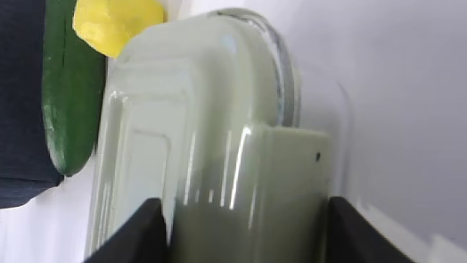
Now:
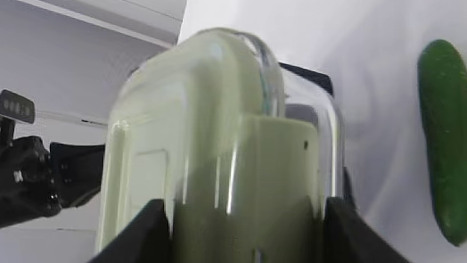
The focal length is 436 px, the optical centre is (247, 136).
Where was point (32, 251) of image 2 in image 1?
out of view
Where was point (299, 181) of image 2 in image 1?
moved
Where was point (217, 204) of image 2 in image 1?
moved
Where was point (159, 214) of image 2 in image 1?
on the gripper
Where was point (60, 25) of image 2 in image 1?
out of view
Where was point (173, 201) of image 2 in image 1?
moved
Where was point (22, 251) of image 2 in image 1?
out of view
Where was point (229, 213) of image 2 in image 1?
moved
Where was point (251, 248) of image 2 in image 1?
moved
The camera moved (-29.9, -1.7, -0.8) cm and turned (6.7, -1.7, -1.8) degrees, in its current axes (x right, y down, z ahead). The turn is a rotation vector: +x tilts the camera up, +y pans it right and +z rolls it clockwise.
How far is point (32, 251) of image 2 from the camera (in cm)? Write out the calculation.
In image 1: out of view, so can't triangulate
Estimated depth ≈ 140.8 cm
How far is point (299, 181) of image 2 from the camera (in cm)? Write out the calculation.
In image 1: it moved, so can't triangulate
Estimated depth ≈ 10.6 cm
